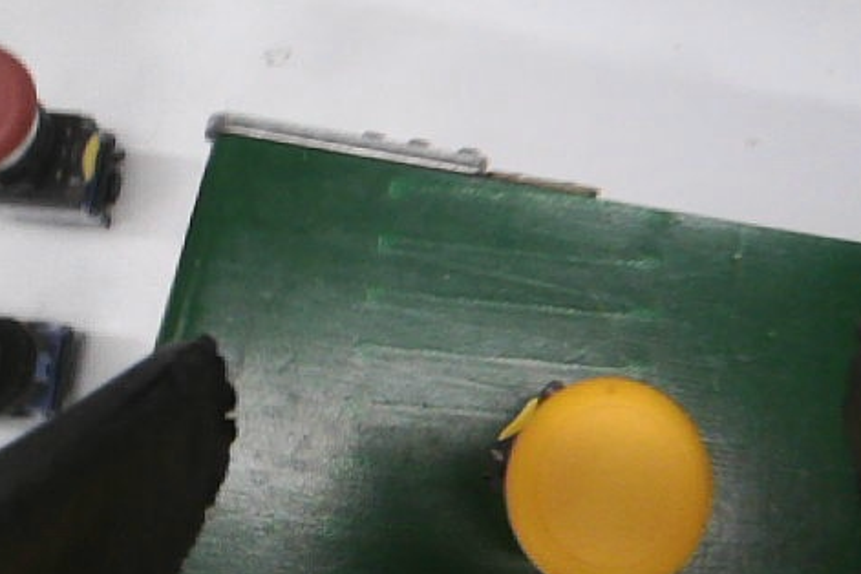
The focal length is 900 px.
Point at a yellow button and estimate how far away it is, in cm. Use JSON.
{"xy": [609, 487], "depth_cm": 15.8}
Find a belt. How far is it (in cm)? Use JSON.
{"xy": [412, 287], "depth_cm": 24.3}
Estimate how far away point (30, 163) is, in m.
0.264
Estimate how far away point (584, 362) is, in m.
0.241
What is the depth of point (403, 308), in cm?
24.1
